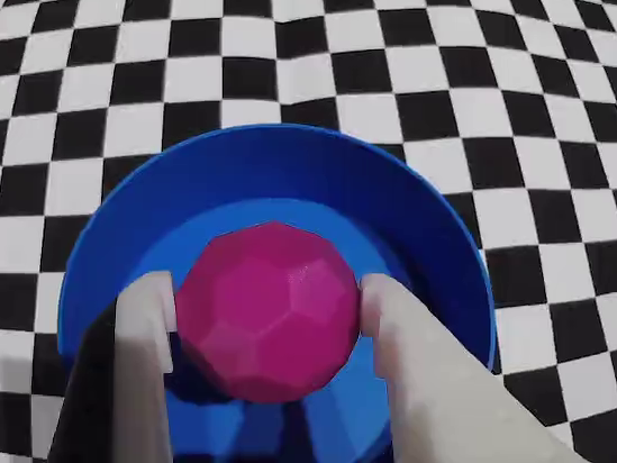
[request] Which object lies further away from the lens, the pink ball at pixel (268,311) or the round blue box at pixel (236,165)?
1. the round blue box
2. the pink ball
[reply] 1
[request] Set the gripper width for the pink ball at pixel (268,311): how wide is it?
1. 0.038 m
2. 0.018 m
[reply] 1
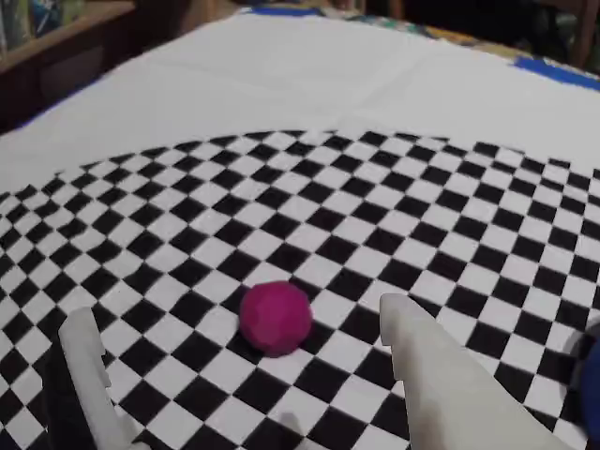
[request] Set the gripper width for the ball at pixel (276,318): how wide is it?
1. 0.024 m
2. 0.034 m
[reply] 2
